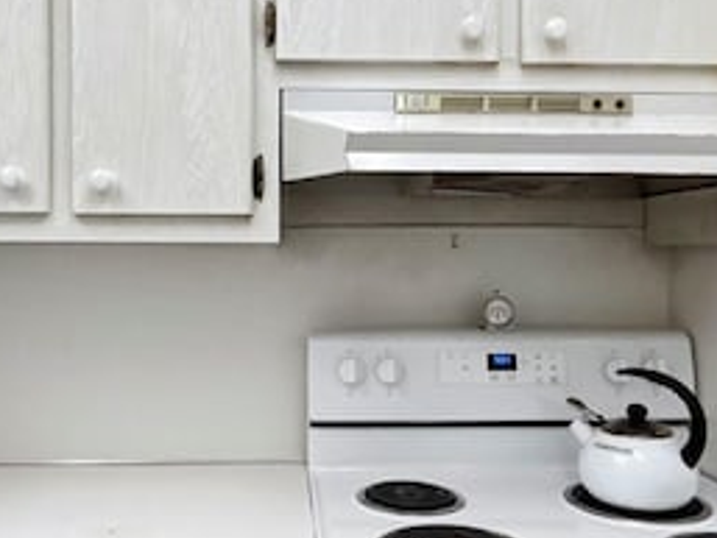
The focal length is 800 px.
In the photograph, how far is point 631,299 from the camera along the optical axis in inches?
72.6

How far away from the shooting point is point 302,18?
138cm

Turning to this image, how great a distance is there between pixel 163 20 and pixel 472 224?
2.65 feet

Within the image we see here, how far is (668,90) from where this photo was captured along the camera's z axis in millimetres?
1463

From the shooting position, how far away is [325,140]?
51.3 inches

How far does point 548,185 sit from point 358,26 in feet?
1.98

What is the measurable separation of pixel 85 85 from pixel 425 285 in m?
0.85

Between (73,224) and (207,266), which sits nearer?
(73,224)

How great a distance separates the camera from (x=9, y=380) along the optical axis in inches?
66.0

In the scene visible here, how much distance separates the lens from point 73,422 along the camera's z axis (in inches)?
66.7

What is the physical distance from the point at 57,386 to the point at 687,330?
136 cm

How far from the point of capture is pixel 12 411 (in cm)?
168

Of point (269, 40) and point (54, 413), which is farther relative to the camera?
point (54, 413)

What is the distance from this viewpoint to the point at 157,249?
1701 millimetres

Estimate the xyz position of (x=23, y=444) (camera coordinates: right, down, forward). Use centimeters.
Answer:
(-73, 38, 168)

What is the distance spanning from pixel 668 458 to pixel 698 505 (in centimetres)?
15

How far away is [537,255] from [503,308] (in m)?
0.17

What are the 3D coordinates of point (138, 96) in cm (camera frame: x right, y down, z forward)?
(-39, -30, 136)

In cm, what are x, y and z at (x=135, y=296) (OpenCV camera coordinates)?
(-49, 6, 170)

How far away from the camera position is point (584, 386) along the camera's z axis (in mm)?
1712

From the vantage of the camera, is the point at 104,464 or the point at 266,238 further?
the point at 104,464
